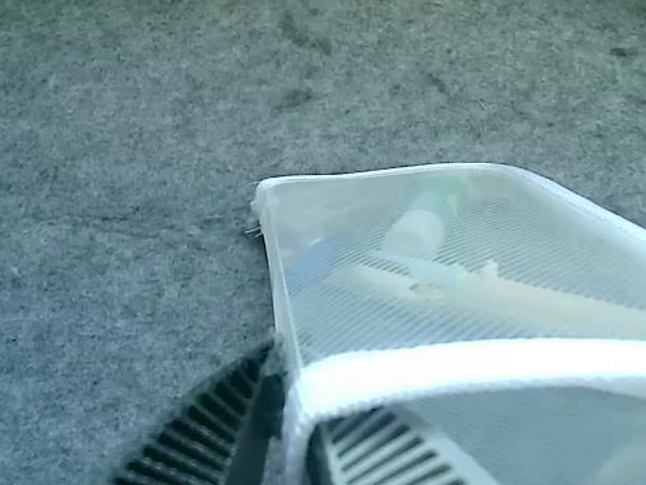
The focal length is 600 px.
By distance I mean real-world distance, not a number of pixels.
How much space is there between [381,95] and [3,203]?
199 mm

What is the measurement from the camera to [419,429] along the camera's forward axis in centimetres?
9.2

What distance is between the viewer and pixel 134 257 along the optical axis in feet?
0.95

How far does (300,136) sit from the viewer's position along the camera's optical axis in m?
0.31

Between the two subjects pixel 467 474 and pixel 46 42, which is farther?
pixel 46 42

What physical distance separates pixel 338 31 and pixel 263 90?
0.05m

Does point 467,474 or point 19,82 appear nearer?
point 467,474

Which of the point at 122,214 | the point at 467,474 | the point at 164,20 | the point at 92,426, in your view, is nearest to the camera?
the point at 467,474

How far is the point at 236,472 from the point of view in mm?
94

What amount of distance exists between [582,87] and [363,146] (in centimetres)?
11.8

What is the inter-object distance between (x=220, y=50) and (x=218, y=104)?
0.04 meters

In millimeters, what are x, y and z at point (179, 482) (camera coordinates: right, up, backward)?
(-21, -35, -87)

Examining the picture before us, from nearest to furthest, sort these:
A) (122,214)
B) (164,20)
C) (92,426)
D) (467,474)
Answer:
(467,474) → (92,426) → (122,214) → (164,20)

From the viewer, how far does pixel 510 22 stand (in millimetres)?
334

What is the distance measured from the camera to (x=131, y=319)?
279 mm

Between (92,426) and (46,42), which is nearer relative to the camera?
(92,426)

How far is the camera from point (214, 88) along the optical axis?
32.4 centimetres

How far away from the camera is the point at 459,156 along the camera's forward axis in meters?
0.30

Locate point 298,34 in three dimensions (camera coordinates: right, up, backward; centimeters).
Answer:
(-1.4, 11.4, -33.5)

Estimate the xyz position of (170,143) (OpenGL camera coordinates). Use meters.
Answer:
(-0.079, 0.051, -0.312)

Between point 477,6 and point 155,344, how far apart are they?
24.7cm

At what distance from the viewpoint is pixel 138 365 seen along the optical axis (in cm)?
27.1

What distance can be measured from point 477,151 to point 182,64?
0.536ft
